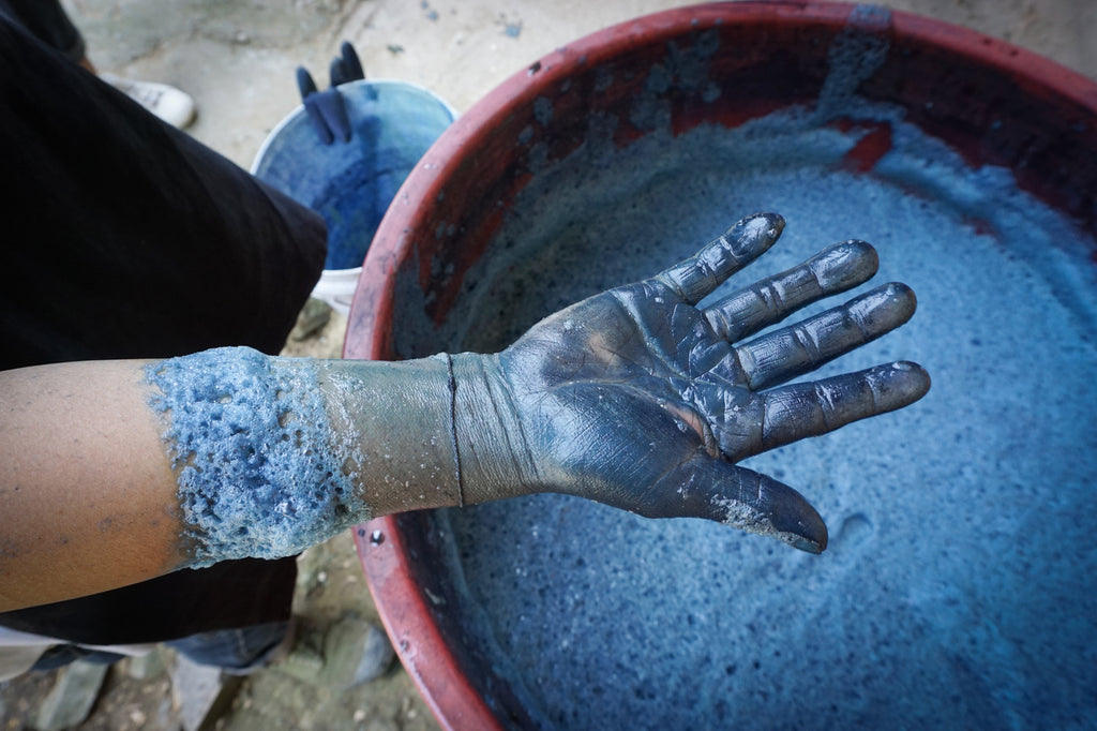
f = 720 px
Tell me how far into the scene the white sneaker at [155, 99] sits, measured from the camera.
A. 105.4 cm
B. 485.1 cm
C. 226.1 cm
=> A
